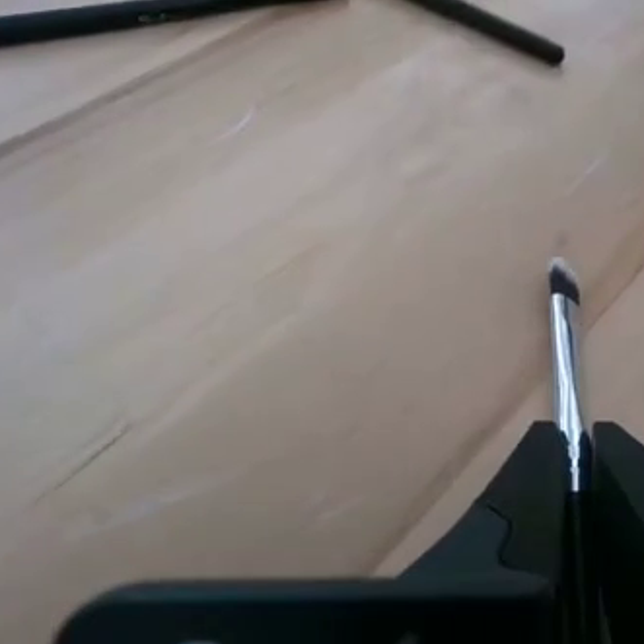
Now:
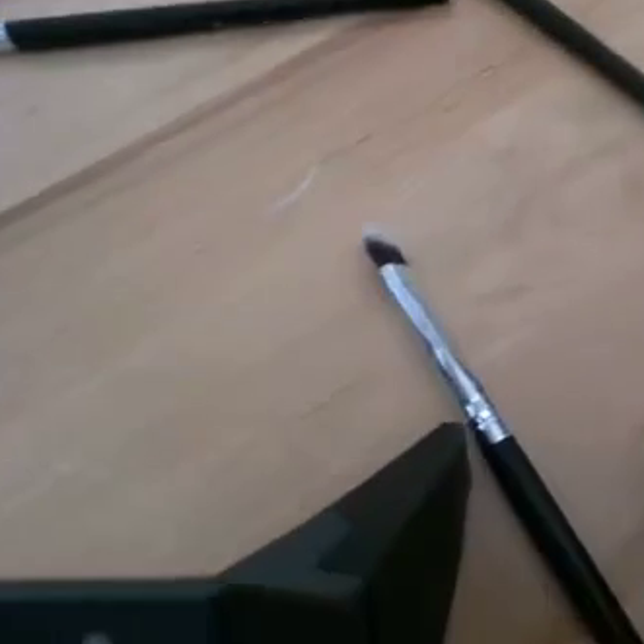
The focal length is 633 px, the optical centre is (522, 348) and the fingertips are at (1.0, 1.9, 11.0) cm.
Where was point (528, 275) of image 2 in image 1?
[441, 161]
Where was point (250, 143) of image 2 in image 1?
[189, 94]
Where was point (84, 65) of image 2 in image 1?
[20, 58]
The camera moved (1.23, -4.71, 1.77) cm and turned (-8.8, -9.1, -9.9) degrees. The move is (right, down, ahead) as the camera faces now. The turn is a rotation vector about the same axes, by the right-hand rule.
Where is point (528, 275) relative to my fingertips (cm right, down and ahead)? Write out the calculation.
Same point in image 1: (441, 161)
Lens distortion: small
With the camera's turn undone = (441, 161) rotated by (8.8, 9.1, 9.9) degrees = (584, 47)
Shift in y = 47 − 275 = -228 px
Pixels from centre = 47 − 348 = -301 px
Depth = (focal length × move down − pixels from centre × move ahead) / shift = (633 × (-4.71) − (-301) × 1.77) / (-228) = (-2981.43 − (-532.77)) / (-228) = -2448.66 / (-228) = 10.7 cm
Right of the camera = (x − centre x) × depth / focal length = (528 − 522) × 10.7 / 633 = 0.1 cm
Down from the camera = (y − centre y) × depth / focal length = (275 − 348) × 10.7 / 633 = -1.2 cm
Offset = (right, down, depth) − fingertips = (0.1, -1.2, 10.7) − (1.0, 1.9, 11.0) = (-0.9, -3.1, -0.3) cm
Between the fingers? no
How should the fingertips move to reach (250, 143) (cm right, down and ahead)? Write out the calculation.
Same point in image 1: (189, 94)
Lens distortion: small
With the camera's turn undone = (189, 94) rotated by (8.8, 9.1, 9.9) degrees = (343, -53)
Shift in y = -53 − 143 = -196 px
Pixels from centre = -53 − 348 = -401 px
Depth = (focal length × move down − pixels from centre × move ahead) / shift = (633 × (-4.71) − (-401) × 1.77) / (-196) = (-2981.43 − (-709.77)) / (-196) = -2271.66 / (-196) = 11.6 cm
Right of the camera = (x − centre x) × depth / focal length = (250 − 522) × 11.6 / 633 = -5.0 cm
Down from the camera = (y − centre y) × depth / focal length = (143 − 348) × 11.6 / 633 = -3.8 cm
Offset = (right, down, depth) − fingertips = (-5.0, -3.8, 11.6) − (1.0, 1.9, 11.0) = (-6.0, -5.7, 0.6) cm
Between the fingers? no
